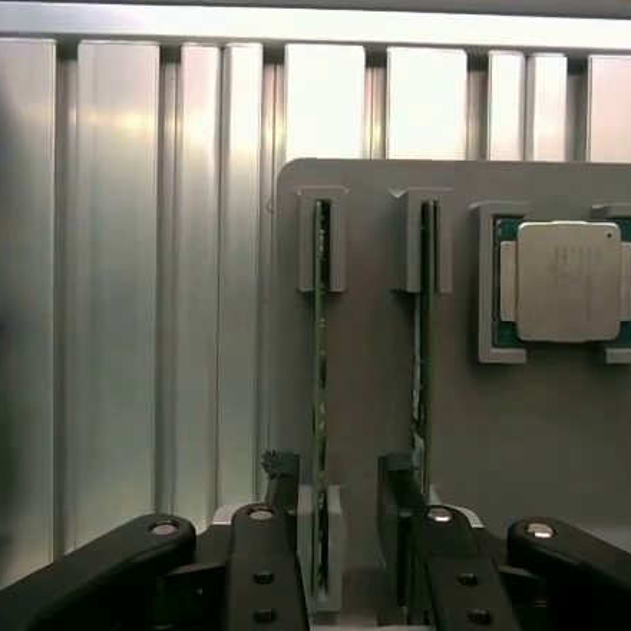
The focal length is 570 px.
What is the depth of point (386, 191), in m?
0.213
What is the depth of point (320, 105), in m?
0.219
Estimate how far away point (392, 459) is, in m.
0.146
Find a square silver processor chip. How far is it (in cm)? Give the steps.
Location: (570, 261)
Endpoints: (569, 223), (569, 342)
Span in pixels = 342 − 223 = 119 px
Actual span ≈ 4.3 cm
Distance from the camera = focal length × actual span / span in pixels = 570 × 4.3 / 119 = 20.6 cm
